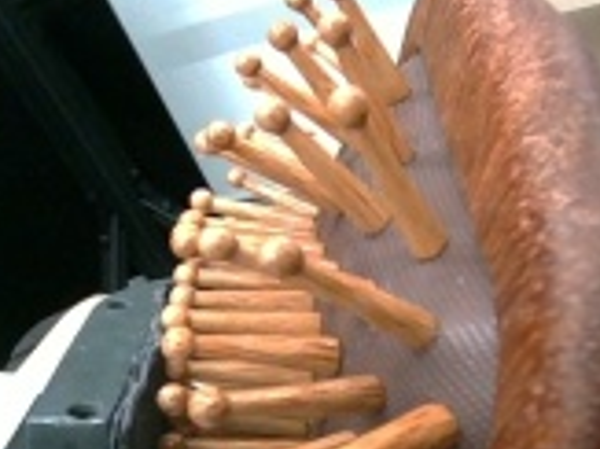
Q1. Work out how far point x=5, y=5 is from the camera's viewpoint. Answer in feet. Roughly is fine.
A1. 4

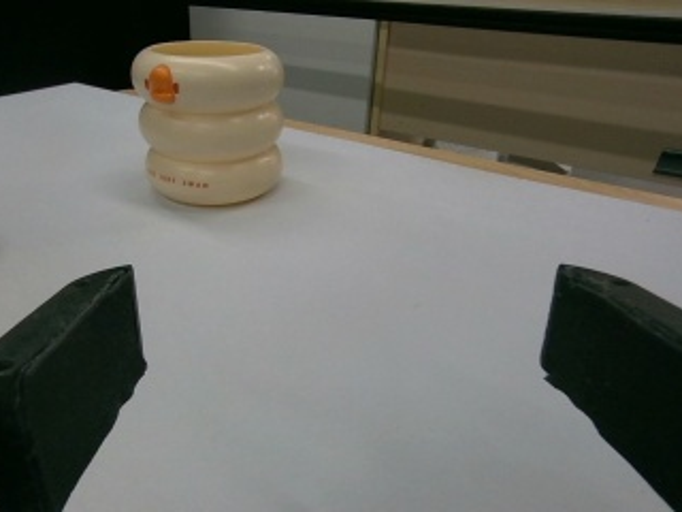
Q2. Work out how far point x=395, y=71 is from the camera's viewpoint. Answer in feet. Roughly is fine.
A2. 5

